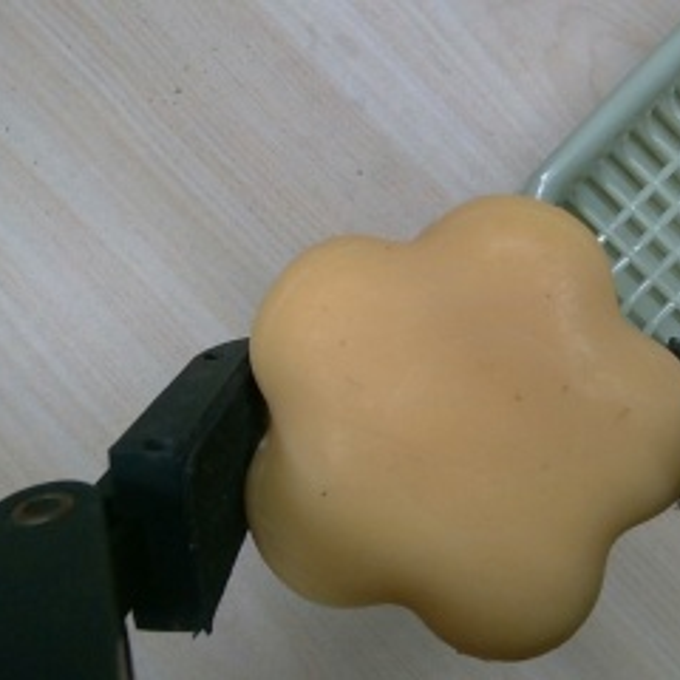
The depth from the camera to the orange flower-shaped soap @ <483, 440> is 2.9 inches.
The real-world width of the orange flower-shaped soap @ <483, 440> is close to 2.1 inches.
